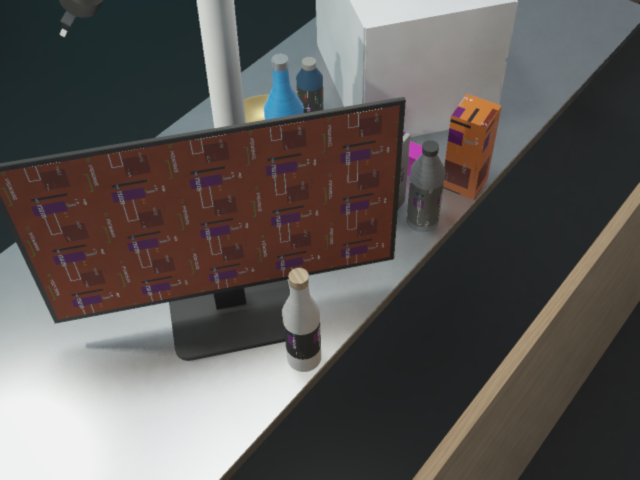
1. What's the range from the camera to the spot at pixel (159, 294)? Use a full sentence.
The distance between the lens and the spot at pixel (159, 294) is 140 cm.
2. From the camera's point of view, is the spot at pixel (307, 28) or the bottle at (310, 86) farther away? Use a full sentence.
In terms of distance to the camera, between the bottle at (310, 86) and the spot at pixel (307, 28) the larger belongs to the spot at pixel (307, 28).
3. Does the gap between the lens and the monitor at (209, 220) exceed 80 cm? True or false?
True
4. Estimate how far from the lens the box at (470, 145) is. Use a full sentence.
The box at (470, 145) sits 156 cm from the camera.
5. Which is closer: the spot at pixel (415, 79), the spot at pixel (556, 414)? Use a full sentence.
Comparing the spot at pixel (415, 79) with the spot at pixel (556, 414), the nearer to the camera is the spot at pixel (415, 79).
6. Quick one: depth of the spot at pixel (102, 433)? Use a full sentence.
In this image, the depth of the spot at pixel (102, 433) is roughly 134 cm.
